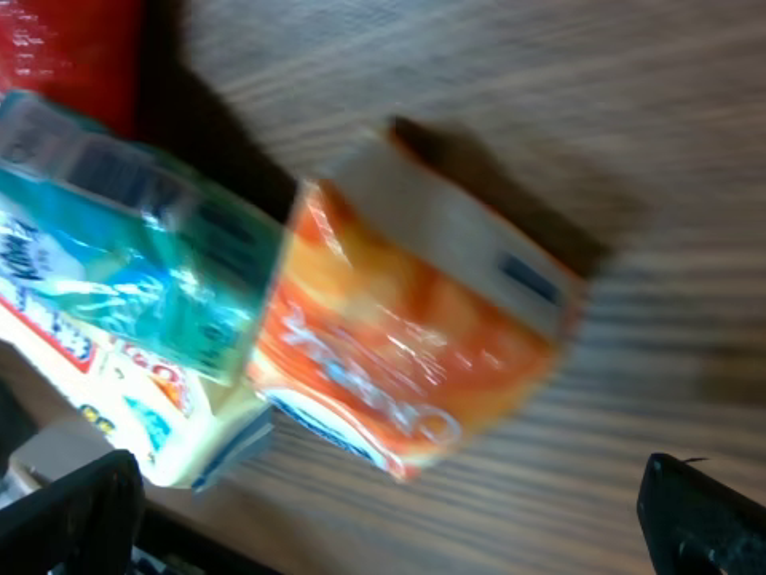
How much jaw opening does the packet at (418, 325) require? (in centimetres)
5.1 cm.

